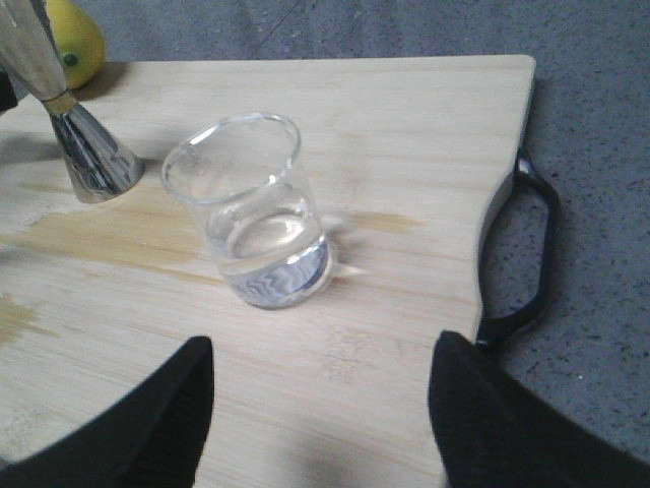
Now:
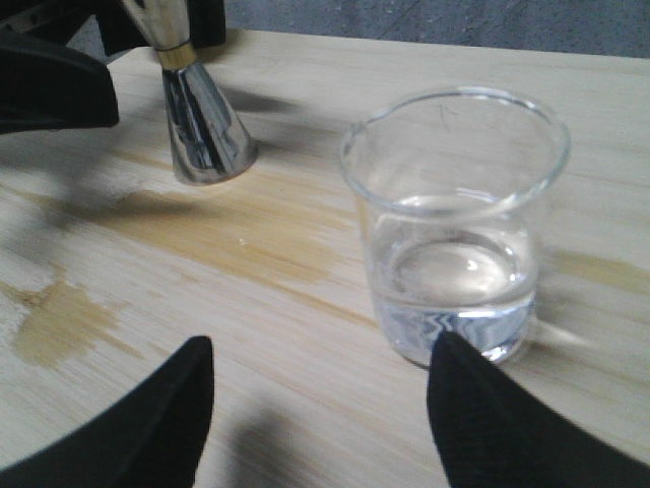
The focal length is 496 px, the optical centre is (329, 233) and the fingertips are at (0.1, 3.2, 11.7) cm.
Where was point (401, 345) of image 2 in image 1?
[242, 294]
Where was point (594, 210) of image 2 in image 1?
[384, 180]
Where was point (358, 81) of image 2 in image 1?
[226, 99]
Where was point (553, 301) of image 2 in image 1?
[348, 248]
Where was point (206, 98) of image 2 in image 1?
[90, 132]
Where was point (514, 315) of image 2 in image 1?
[311, 257]
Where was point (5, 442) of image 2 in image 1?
out of view
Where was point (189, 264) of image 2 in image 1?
[91, 265]
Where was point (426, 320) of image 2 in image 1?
[254, 273]
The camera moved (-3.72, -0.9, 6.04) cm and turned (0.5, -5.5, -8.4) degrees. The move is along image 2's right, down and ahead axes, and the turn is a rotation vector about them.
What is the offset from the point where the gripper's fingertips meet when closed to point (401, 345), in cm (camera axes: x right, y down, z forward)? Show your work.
In image 1: (242, 294)
Lens distortion: small
With the camera's turn undone = (242, 294) rotated by (-0.5, 5.5, 8.4) degrees = (282, 288)
Disparity in x = 282 - 401 = -119 px
Pixels from centre = 282 - 329 = -47 px
Depth = (focal length · move right - pixels from centre · move ahead) / disparity = (496 · (-3.72) - (-47) · 6.04) / (-119) = (-1845.12 - (-283.88)) / (-119) = -1561.24 / (-119) = 13.1 cm
Right of the camera = (x - centre x) · depth / focal length = (401 - 329) · 13.1 / 496 = 1.9 cm
Down from the camera = (y - centre y) · depth / focal length = (345 - 233) · 13.1 / 496 = 3.0 cm
From the fingertips = (right, down, depth) - fingertips = (1.9, 3.0, 13.1) - (0.1, 3.2, 11.7) = (1.8, -0.2, 1.4) cm
Between the fingers? maybe
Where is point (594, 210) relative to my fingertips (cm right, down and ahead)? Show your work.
In image 1: (384, 180)
Lens distortion: small
With the camera's turn undone = (384, 180) rotated by (-0.5, 5.5, 8.4) degrees = (440, 196)
Disparity in x = 440 - 594 = -154 px
Pixels from centre = 440 - 329 = 111 px
Depth = (focal length · move right - pixels from centre · move ahead) / disparity = (496 · (-3.72) - 111 · 6.04) / (-154) = (-1845.12 - 670.44) / (-154) = -2515.56 / (-154) = 16.3 cm
Right of the camera = (x - centre x) · depth / focal length = (594 - 329) · 16.3 / 496 = 8.7 cm
Down from the camera = (y - centre y) · depth / focal length = (210 - 233) · 16.3 / 496 = -0.8 cm
From the fingertips = (right, down, depth) - fingertips = (8.7, -0.8, 16.3) - (0.1, 3.2, 11.7) = (8.6, -4.0, 4.6) cm
Between the fingers? no
